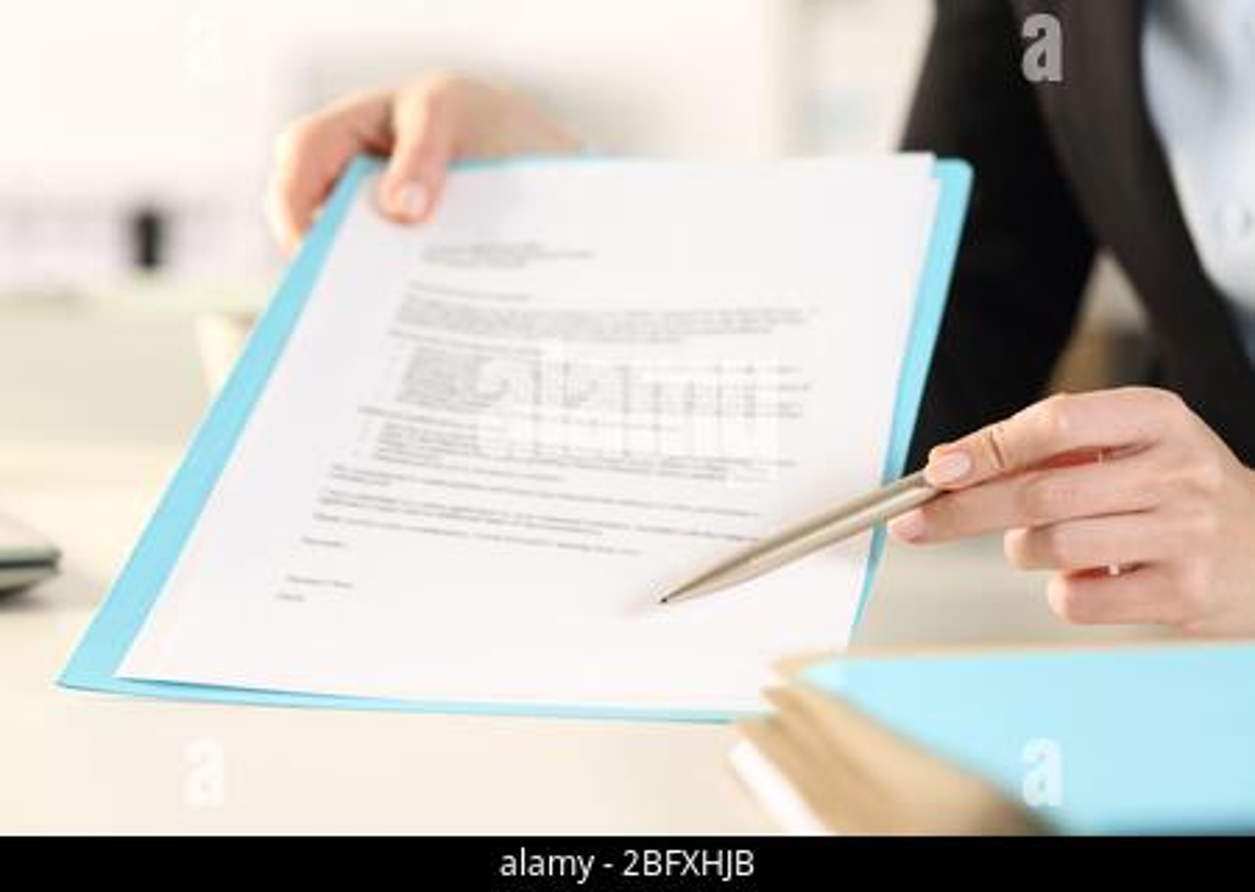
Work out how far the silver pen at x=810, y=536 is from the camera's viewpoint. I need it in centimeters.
82.8
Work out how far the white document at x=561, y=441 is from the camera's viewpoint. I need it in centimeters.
90.6
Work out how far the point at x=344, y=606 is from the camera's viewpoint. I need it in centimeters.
84.2
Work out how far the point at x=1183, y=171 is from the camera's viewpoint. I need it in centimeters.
116.9
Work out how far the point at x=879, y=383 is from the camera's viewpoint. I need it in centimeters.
90.3
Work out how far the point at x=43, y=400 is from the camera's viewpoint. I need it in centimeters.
135.5
